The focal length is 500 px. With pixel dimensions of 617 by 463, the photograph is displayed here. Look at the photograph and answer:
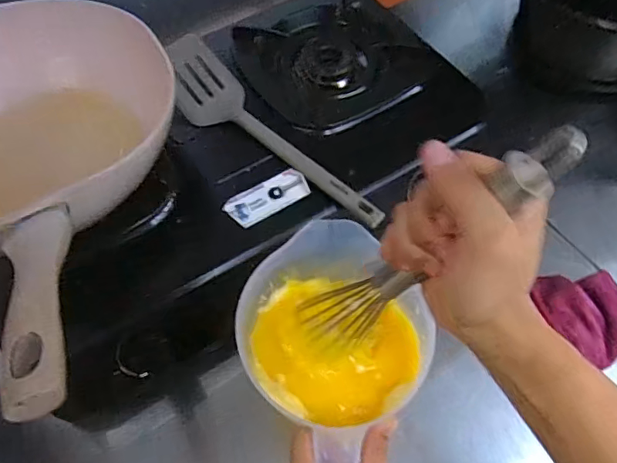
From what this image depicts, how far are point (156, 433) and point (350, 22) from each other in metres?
0.56

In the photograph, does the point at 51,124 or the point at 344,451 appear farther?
the point at 51,124

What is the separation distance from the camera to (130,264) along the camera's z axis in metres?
0.55

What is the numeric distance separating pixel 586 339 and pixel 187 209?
44.7 centimetres

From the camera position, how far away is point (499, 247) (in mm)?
248

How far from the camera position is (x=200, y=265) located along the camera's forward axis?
0.59 meters

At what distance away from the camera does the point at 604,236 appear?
0.62m

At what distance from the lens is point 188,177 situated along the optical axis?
0.57m

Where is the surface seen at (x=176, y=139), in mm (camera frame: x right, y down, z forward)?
(-148, -103, 553)

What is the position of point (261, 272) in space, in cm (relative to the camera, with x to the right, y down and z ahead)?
(-3.8, 3.3, 41.0)

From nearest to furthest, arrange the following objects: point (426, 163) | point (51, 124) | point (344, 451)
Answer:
point (426, 163) → point (344, 451) → point (51, 124)

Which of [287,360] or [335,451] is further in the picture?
[287,360]

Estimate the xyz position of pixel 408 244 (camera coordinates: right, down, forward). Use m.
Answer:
(0.058, 0.007, 0.296)

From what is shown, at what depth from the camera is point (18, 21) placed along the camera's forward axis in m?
0.51

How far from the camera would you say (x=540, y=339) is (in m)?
0.27

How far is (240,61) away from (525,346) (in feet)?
1.61

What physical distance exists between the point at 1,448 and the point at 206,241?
1.071ft

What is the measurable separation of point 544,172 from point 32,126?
50.2cm

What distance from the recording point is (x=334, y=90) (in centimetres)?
63.6

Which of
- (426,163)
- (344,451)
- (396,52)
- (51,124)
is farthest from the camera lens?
(396,52)

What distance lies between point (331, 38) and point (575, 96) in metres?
0.37

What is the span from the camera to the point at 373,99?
639 millimetres

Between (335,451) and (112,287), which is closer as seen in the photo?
(335,451)
